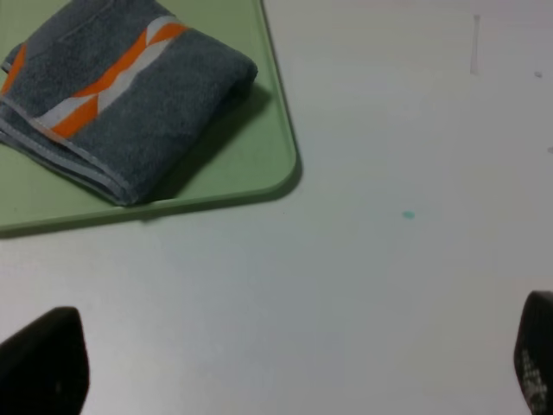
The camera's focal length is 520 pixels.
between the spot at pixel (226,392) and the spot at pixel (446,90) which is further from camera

the spot at pixel (446,90)

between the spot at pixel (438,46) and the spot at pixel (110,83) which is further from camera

the spot at pixel (438,46)

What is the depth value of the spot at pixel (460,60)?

46.2 centimeters

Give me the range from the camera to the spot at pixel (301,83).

44.5 centimeters

